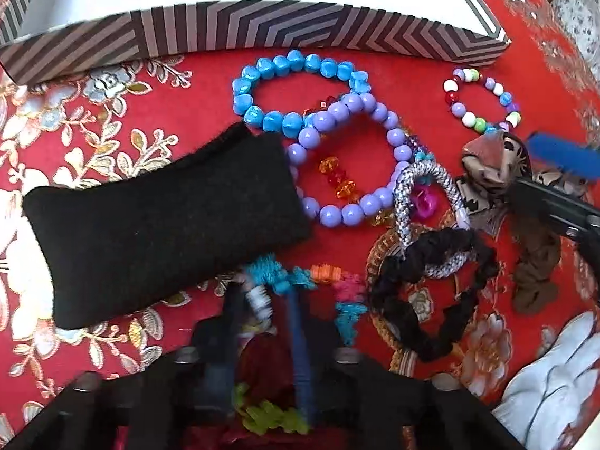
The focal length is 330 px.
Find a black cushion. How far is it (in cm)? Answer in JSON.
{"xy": [161, 220], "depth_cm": 10.5}
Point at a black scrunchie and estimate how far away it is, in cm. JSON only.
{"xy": [426, 325], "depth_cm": 13.7}
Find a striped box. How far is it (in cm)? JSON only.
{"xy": [246, 26], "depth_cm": 13.9}
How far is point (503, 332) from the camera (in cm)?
14.3
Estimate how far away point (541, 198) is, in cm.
10.7
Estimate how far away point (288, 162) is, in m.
0.126
